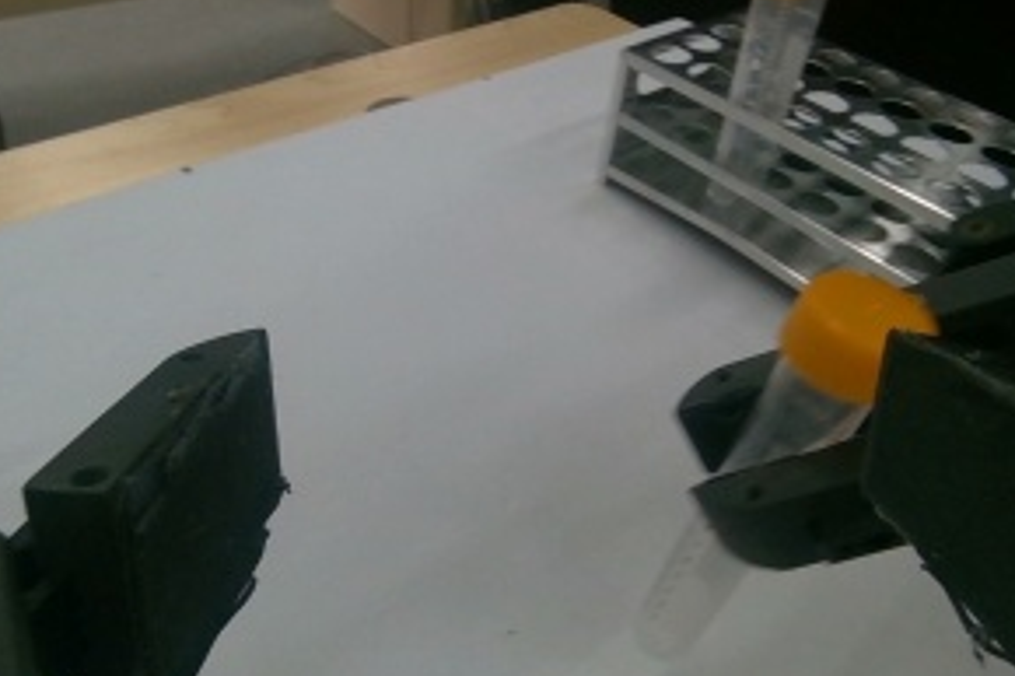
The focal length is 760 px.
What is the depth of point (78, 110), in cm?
172.1
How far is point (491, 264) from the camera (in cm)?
35.1
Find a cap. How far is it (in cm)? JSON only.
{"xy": [852, 306], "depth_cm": 11.7}
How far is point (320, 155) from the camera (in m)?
0.403
